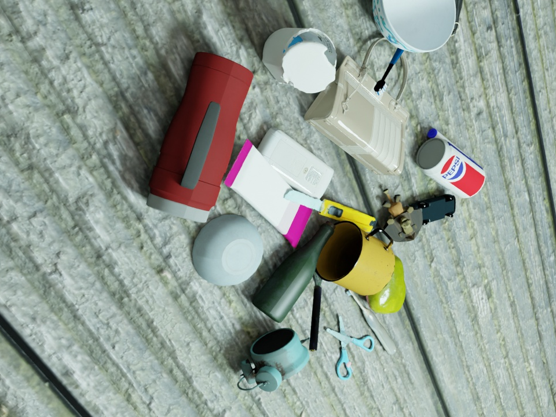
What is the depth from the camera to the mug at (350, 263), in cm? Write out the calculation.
Opposite edges: (324, 244), (390, 279)
True span parallel to the image plane ≈ 12.0 cm
Apparent span = √((390 - 324)² + (279 - 244)²) = 75 px
Focal length ≈ 530 px
Distance = focal length · true span / apparent span = 530 · 12.0 / 75 = 84.8 cm
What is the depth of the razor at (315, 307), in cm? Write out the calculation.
Opposite edges: (317, 274), (313, 351)
True span parallel to the image plane ≈ 12.2 cm
Apparent span = √((317 - 313)² + (351 - 274)²) = 77 px
Distance = focal length · true span / apparent span = 530 · 12.2 / 77 = 84.0 cm
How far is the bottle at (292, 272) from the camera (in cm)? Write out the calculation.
Opposite edges: (331, 223), (265, 314)
True span parallel to the image plane ≈ 17.5 cm
Apparent span = √((331 - 265)² + (314 - 223)²) = 112 px
Distance = focal length · true span / apparent span = 530 · 17.5 / 112 = 82.8 cm
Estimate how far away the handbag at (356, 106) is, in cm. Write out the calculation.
Opposite edges: (405, 57), (339, 147)
True span parallel to the image plane ≈ 17.8 cm
Apparent span = √((405 - 339)² + (147 - 57)²) = 112 px
Distance = focal length · true span / apparent span = 530 · 17.8 / 112 = 84.2 cm
